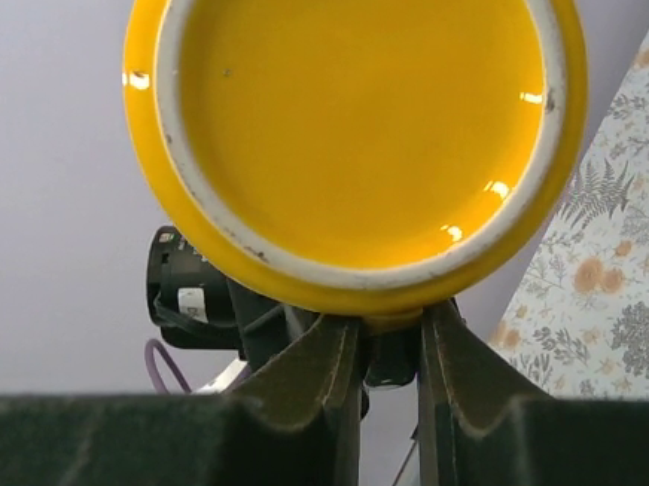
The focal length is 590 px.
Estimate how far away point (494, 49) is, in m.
0.101
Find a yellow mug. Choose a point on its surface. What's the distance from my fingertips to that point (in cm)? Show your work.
Where the fingertips would meet: pixel (394, 292), depth ≈ 14.9 cm
Yellow mug: pixel (355, 78), depth ≈ 9.9 cm
Ahead = object depth - fingertip depth = 9.9 - 14.9 = -5.0 cm
Right of the fingertips ≈ -0.6 cm
Down from the fingertips ≈ -4.3 cm
Distance = √(ahead² + right² + down²) = √((-5.0)² + (-0.6)² + (-4.3)²) = 6.6 cm
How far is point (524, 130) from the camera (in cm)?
10.4
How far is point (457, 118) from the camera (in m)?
0.102
